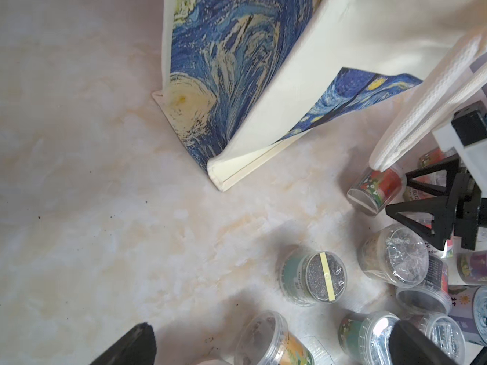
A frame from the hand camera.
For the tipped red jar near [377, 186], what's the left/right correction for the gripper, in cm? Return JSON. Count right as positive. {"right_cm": 15.8}
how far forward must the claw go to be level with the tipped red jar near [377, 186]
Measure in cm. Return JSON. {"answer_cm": 26.6}
